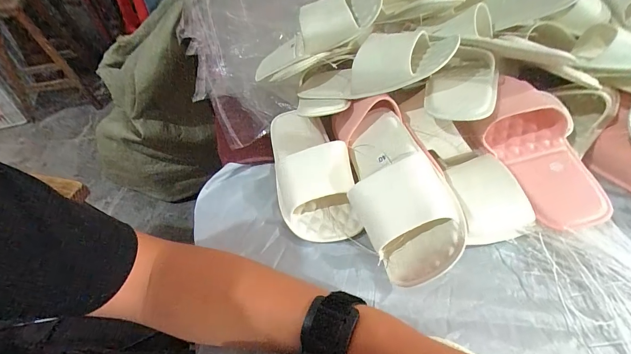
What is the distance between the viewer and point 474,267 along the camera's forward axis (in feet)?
1.11

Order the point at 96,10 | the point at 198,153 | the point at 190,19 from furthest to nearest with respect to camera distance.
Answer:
the point at 96,10 → the point at 198,153 → the point at 190,19

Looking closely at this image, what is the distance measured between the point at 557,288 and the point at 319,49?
0.43 metres

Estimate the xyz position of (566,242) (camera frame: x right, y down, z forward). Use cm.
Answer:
(26.4, 6.9, 33.2)

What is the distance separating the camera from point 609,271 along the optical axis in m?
0.32

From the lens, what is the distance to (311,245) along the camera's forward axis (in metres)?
0.36

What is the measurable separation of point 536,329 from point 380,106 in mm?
290

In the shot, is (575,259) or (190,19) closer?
(575,259)

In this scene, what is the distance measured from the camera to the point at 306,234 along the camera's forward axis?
1.211 ft

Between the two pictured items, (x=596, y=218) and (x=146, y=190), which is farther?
(x=146, y=190)

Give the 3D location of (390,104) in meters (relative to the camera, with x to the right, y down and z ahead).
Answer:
(0.097, -0.093, 0.406)

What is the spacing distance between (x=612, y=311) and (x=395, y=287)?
0.20 metres

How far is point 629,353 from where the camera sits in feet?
0.90

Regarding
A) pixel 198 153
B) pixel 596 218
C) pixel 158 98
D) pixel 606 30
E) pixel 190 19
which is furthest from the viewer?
pixel 198 153

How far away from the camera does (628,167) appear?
15.88 inches

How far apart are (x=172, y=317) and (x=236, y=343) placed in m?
0.06

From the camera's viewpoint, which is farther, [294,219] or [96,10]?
[96,10]

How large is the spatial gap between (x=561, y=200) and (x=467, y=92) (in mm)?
159

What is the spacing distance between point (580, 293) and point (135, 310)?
1.379 ft

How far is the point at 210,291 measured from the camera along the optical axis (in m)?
0.26

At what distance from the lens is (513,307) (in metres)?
0.31

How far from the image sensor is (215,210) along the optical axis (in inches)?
16.58

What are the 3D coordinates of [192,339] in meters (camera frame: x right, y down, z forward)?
(-0.111, 0.148, 0.283)
